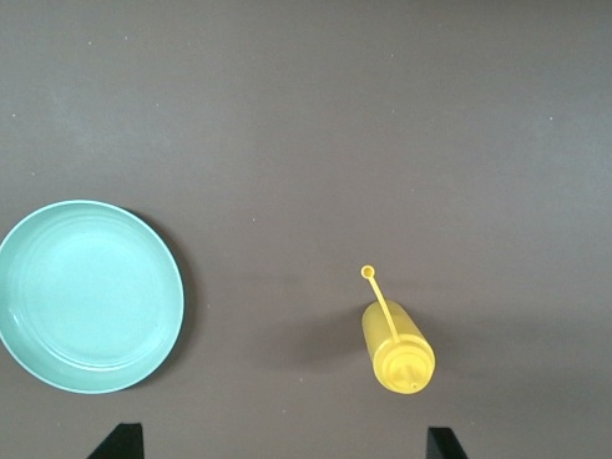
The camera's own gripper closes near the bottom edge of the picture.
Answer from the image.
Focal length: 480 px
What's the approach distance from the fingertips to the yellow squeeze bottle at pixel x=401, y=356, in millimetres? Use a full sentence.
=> The approach-axis offset between the TCP and the yellow squeeze bottle at pixel x=401, y=356 is 194 mm.
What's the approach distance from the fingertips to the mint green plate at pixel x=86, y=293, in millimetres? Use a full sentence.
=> The approach-axis offset between the TCP and the mint green plate at pixel x=86, y=293 is 343 mm.
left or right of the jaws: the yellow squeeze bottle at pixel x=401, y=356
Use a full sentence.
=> Relative to the end effector, the yellow squeeze bottle at pixel x=401, y=356 falls on the right.
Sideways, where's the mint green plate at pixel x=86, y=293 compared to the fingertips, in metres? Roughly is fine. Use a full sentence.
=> Laterally, the mint green plate at pixel x=86, y=293 lies away from the gripper tips by 0.23 m to the left.
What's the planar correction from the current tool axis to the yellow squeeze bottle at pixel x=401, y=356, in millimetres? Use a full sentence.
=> Aligning the claw with the yellow squeeze bottle at pixel x=401, y=356 in the gripper's own frame takes 73 mm to the right and 34 mm down.
